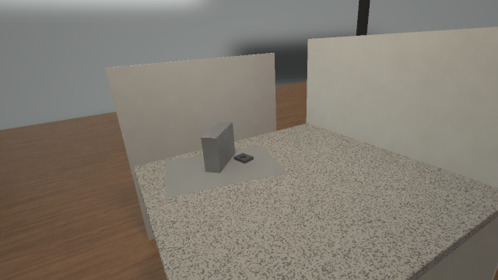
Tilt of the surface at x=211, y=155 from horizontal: 90°
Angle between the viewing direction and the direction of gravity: 69°
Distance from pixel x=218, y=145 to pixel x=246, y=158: 6.0 inches
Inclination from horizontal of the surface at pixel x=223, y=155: 90°
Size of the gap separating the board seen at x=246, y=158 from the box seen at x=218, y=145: 0.6 inches
